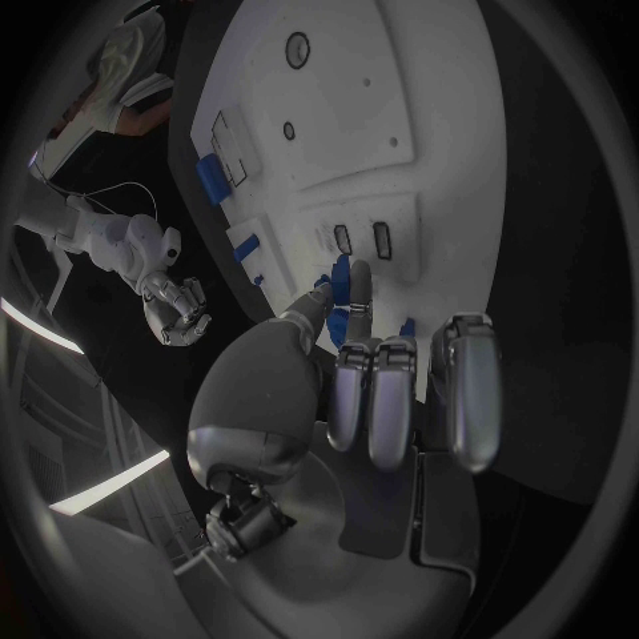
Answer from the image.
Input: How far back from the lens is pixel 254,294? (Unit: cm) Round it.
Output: I'd estimate 47 cm.
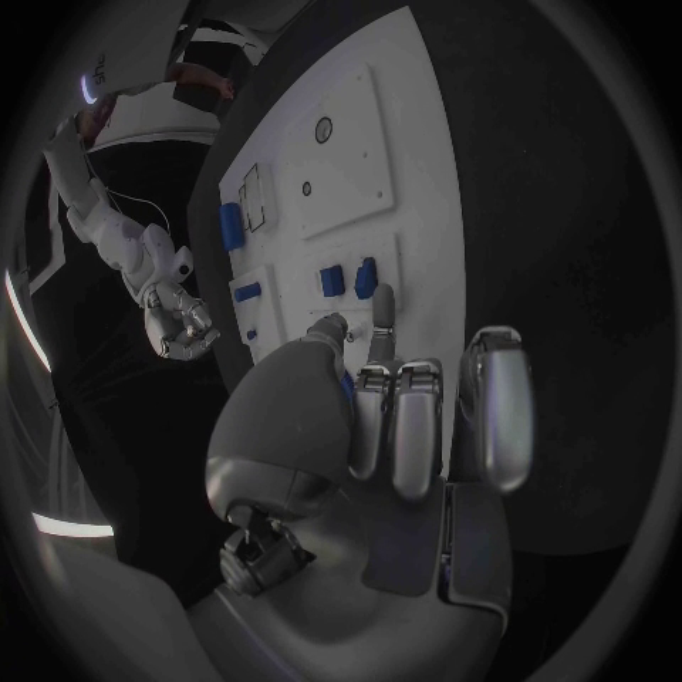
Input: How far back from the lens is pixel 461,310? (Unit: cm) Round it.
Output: I'd estimate 13 cm.
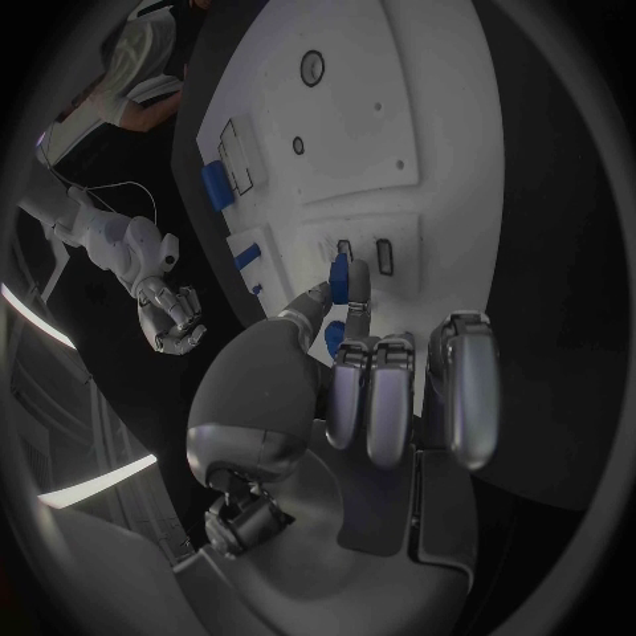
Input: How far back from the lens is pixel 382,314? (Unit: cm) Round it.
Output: I'd estimate 17 cm.
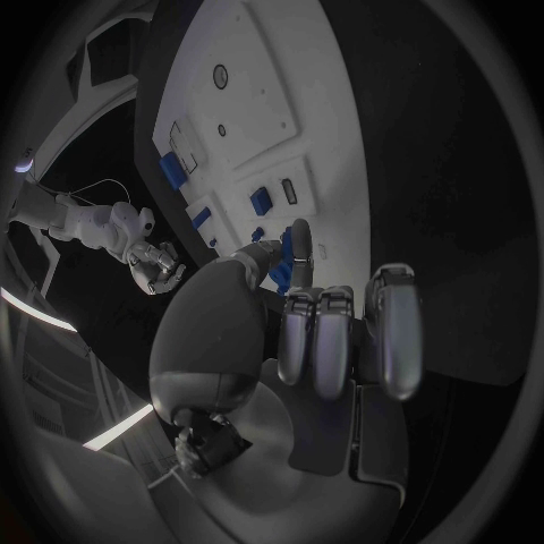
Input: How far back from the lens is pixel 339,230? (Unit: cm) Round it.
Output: I'd estimate 16 cm.
